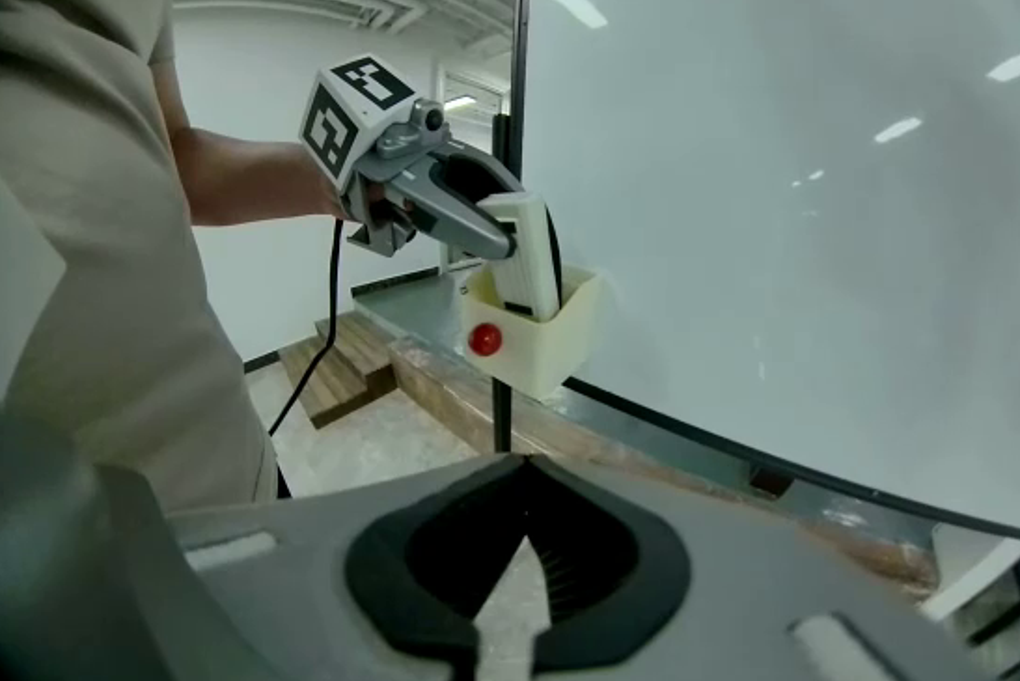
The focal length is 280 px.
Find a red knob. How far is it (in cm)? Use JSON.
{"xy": [485, 340], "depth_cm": 24.3}
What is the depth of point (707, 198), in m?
0.21
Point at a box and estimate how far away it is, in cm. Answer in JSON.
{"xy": [560, 340], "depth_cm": 24.4}
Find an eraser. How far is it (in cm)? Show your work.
Position in the image: (530, 273)
Edge pixels: (514, 194), (531, 316)
Size in pixels = √((531 − 514)² + (316 − 194)²) = 123 px
Physical size ≈ 9.7 cm
Depth = focal length × physical size ÷ size in pixels = 280 × 9.7 ÷ 123 = 22.1 cm
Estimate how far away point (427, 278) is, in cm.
261.8
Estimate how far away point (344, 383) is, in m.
1.39
